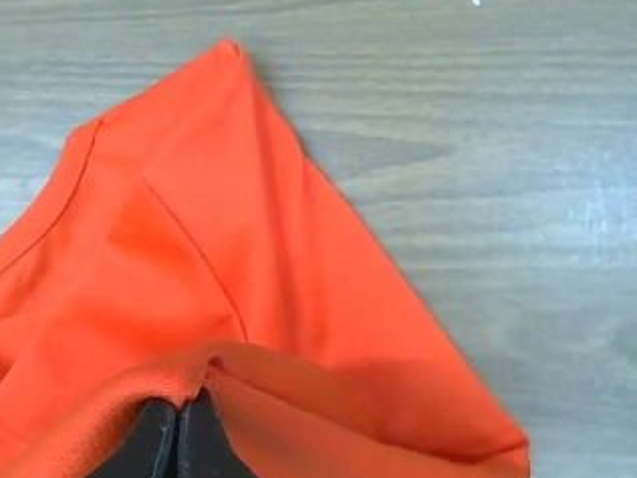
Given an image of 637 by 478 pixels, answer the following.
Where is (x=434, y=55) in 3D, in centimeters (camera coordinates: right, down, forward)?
(4.1, -6.6, 30.1)

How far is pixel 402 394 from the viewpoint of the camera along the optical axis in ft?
0.953

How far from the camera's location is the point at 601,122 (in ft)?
0.968

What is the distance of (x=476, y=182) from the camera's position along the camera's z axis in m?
0.298

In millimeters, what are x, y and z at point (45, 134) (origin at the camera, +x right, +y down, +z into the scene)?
(-111, -43, 315)

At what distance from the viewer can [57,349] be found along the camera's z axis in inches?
11.75

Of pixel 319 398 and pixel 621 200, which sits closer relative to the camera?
pixel 319 398

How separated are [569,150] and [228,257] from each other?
0.127 meters

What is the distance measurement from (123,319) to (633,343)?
7.30 inches

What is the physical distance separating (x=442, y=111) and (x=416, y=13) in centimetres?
3.7

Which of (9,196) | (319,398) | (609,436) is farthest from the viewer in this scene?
(9,196)

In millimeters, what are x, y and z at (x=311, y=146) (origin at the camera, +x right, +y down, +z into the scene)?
(-4, -34, 305)

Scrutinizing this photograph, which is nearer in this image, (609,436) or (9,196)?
(609,436)

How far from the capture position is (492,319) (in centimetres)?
29.6

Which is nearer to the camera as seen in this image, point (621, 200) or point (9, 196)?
point (621, 200)

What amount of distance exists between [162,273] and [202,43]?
9.0 centimetres

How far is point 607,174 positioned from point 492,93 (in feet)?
0.161

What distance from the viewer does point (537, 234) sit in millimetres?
296

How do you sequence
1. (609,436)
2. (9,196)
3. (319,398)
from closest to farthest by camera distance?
(319,398) < (609,436) < (9,196)

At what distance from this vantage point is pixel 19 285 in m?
0.308

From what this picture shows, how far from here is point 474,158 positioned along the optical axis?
0.299m

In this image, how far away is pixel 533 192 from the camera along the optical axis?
29.7 cm

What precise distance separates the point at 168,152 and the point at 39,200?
0.060m
